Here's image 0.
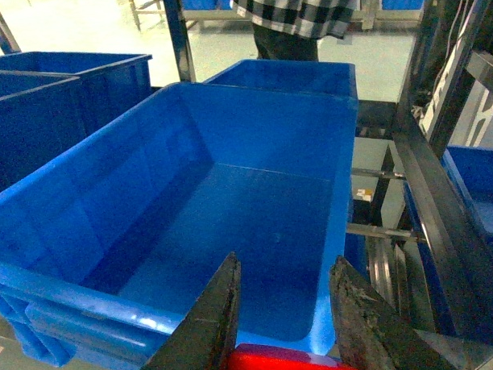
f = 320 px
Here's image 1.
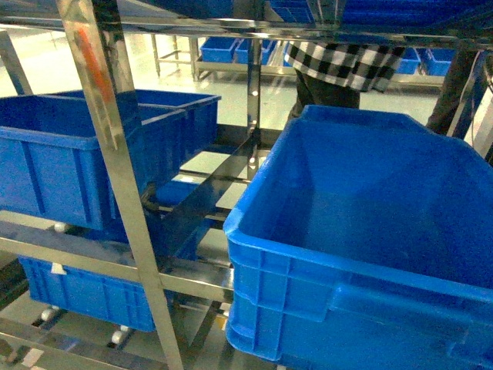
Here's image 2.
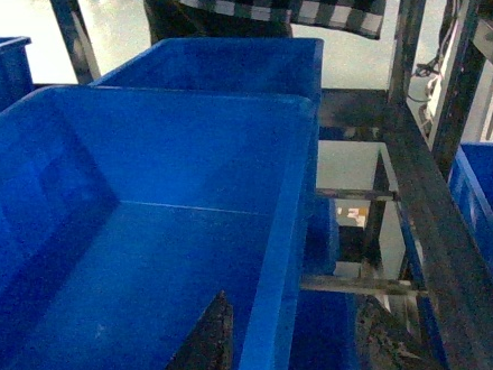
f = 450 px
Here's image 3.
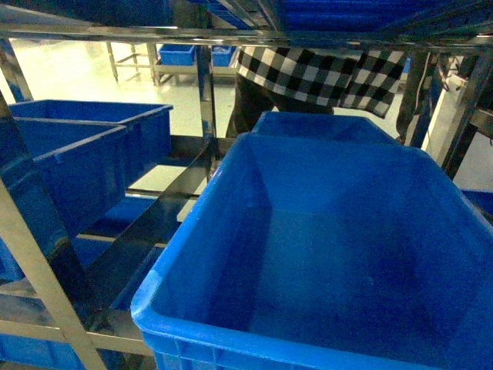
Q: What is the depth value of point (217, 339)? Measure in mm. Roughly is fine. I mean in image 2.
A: About 80 mm.
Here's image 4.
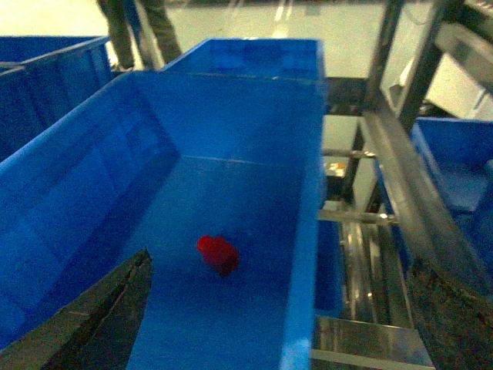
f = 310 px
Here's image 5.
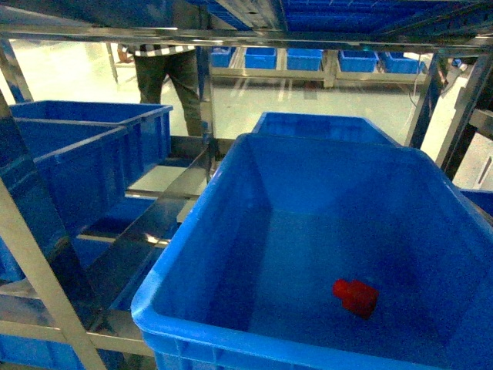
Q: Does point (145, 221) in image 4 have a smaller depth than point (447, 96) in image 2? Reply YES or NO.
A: YES.
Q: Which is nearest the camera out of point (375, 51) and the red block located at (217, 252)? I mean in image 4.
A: The red block located at (217, 252).
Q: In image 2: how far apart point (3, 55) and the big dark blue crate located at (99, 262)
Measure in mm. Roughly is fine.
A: About 643 mm.
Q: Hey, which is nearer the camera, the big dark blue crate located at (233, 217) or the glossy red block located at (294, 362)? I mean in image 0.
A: The glossy red block.
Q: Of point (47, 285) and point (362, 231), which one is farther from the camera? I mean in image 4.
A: Point (362, 231).
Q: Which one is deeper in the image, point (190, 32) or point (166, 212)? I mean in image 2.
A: Point (190, 32).
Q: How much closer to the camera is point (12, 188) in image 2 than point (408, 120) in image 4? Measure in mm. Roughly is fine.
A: 403 mm.
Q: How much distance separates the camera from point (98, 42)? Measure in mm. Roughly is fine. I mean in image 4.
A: About 888 mm.
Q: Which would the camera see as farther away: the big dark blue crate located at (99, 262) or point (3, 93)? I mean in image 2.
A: Point (3, 93).
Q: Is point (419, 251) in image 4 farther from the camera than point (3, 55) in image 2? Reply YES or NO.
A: NO.
